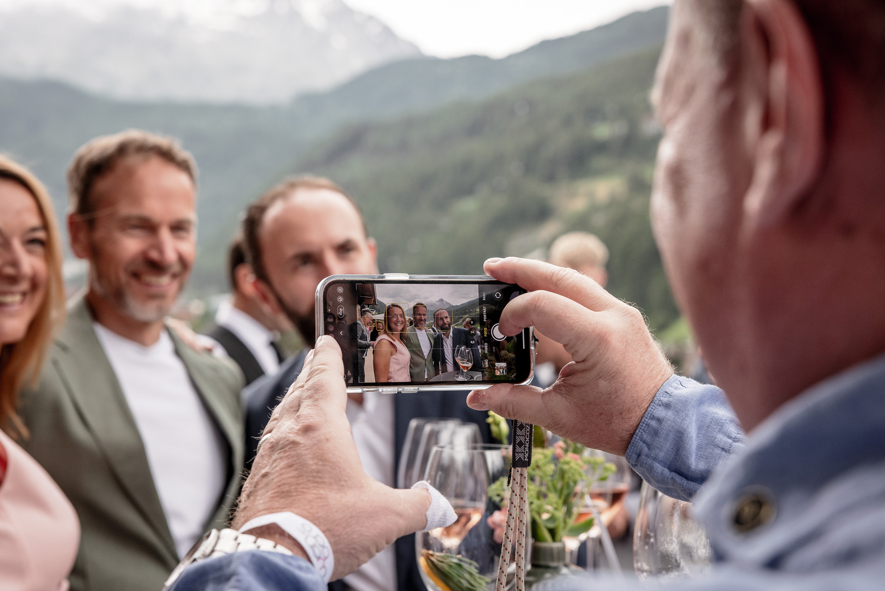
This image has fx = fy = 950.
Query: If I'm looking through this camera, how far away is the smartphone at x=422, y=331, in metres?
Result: 0.680 m
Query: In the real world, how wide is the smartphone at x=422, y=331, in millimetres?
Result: 82 mm
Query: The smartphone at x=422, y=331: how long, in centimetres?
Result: 15.6 cm
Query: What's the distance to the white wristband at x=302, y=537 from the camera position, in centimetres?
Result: 51.7 cm
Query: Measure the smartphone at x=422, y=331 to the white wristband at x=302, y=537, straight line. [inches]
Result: 8.0 in
